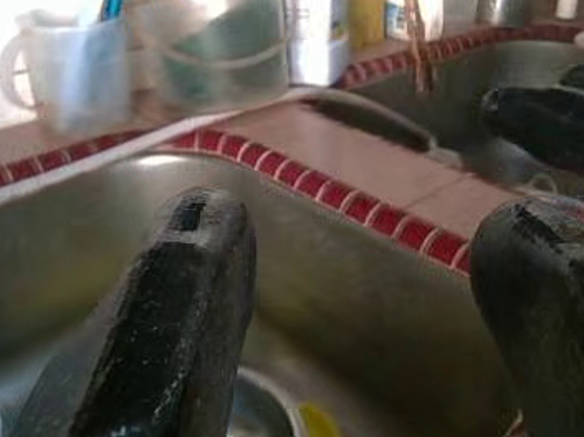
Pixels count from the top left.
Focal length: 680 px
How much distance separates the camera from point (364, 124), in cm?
The camera is separated from point (364, 124) by 59cm.
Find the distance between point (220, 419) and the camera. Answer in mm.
Point (220, 419) lies at roughly 81mm from the camera.
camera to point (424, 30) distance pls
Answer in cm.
The estimated depth of point (424, 30) from the camera is 66cm.
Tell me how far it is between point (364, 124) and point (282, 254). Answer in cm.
A straight line from point (364, 124) to point (282, 254) would be 20cm long.
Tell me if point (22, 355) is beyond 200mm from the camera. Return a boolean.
True
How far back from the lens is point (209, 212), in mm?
Relative to the camera, point (209, 212) sits at a depth of 95mm.
